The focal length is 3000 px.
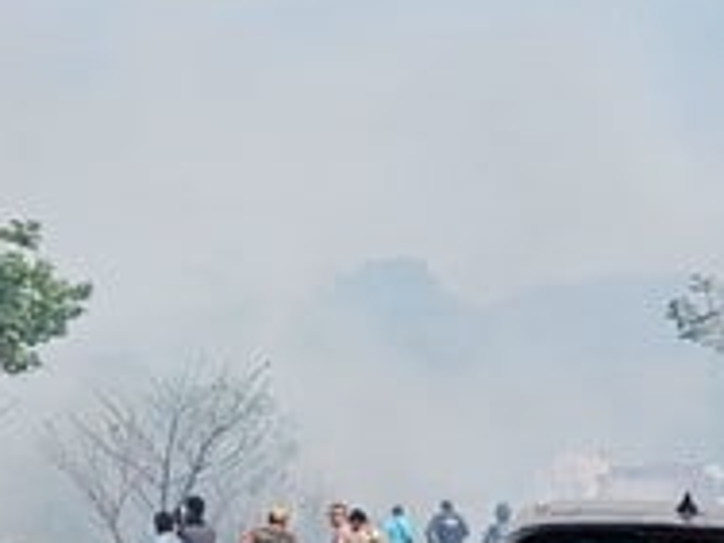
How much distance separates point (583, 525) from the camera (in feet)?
39.2

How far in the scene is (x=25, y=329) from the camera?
50641mm

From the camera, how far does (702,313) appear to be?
7768 cm

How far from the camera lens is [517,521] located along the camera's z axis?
12416mm

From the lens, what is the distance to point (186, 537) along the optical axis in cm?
3112

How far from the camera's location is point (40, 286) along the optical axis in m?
50.5
